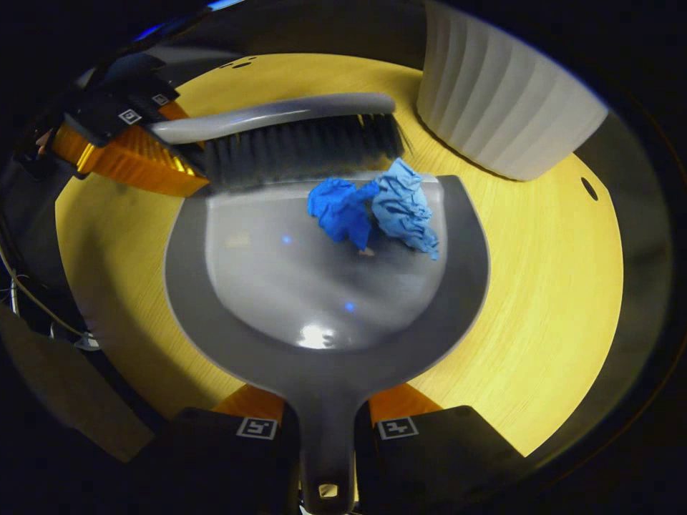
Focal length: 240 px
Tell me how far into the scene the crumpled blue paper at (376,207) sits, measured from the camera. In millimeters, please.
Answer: 153 mm
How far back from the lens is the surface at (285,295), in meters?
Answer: 0.148 m
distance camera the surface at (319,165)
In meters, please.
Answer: 0.145 m
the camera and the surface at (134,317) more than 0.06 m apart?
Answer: Yep
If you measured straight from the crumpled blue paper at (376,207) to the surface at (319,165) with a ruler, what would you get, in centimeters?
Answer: 5.1 cm
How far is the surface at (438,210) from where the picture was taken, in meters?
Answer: 0.163 m
